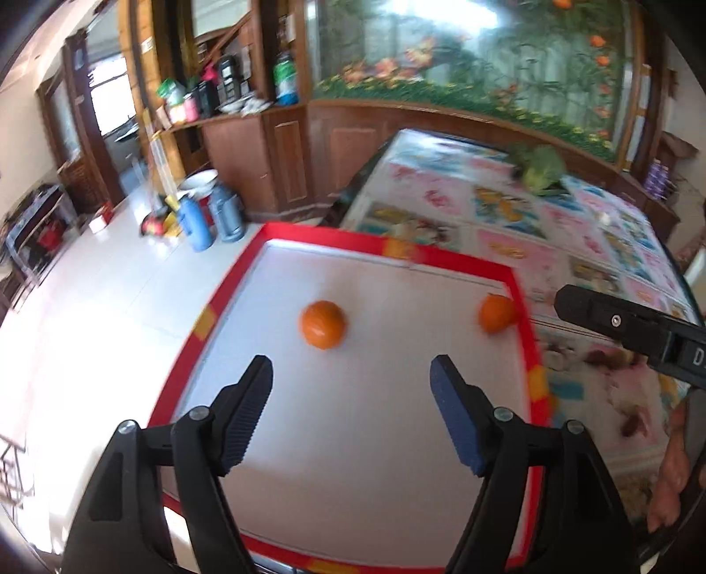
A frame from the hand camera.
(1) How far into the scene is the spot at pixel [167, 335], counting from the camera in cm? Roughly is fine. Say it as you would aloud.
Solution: One hundred ten centimetres
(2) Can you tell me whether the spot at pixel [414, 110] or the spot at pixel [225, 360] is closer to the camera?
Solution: The spot at pixel [225, 360]
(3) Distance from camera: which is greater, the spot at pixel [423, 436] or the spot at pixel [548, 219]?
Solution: The spot at pixel [548, 219]
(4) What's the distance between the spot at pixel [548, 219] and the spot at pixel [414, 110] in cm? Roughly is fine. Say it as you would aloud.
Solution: One hundred one centimetres
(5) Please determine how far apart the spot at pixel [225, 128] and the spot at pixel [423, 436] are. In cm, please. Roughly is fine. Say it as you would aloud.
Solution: One hundred fifty-seven centimetres
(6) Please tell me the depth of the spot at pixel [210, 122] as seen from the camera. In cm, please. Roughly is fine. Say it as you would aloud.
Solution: One hundred fourteen centimetres
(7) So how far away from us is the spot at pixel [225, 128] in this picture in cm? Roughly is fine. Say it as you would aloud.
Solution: One hundred sixteen centimetres
